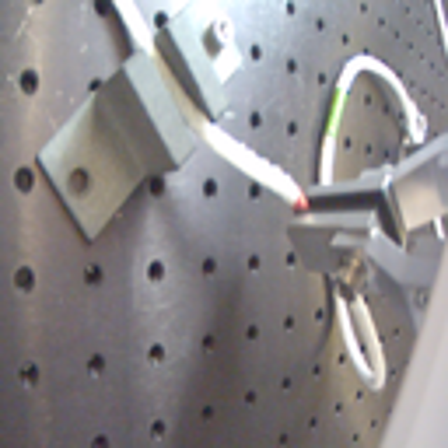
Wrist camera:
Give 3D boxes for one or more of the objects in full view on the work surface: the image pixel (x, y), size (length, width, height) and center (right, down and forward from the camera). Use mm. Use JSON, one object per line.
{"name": "gray metal bracket", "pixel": [131, 127], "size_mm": [35, 29, 28], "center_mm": [-35, -17, 110]}

